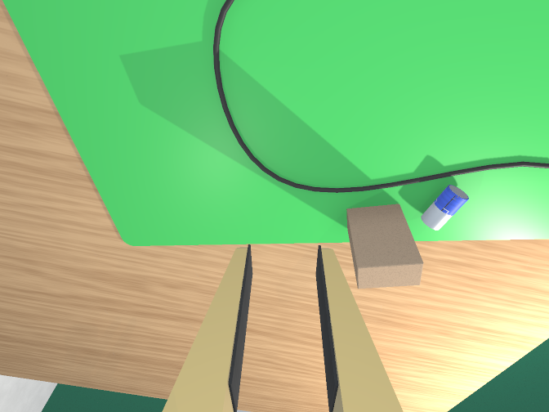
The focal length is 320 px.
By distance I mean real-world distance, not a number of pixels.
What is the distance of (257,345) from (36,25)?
0.563 metres

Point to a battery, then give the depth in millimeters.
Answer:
(444, 207), 361 millimeters

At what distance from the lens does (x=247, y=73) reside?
12.30 inches

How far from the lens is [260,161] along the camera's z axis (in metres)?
0.369

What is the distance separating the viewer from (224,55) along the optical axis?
0.997ft

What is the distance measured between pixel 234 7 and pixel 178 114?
0.118 meters

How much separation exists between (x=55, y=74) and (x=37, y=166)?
0.129 meters

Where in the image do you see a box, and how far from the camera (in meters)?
(383,248), 0.337 meters

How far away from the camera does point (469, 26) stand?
0.276 m

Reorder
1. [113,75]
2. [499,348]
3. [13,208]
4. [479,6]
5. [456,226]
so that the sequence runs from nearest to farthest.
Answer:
[479,6], [113,75], [456,226], [13,208], [499,348]

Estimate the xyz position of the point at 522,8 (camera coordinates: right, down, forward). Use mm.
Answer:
(206, -164, 266)

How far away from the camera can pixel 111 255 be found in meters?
0.485

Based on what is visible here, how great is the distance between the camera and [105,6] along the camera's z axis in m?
0.287

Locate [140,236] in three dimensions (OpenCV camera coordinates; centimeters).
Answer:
(-18.7, 4.3, 45.4)

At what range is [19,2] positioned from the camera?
290mm

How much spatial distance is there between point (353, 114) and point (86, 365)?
0.761 m

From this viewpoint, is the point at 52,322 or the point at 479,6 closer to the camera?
the point at 479,6

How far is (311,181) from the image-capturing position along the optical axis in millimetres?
380

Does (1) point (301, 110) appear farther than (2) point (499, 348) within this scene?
No
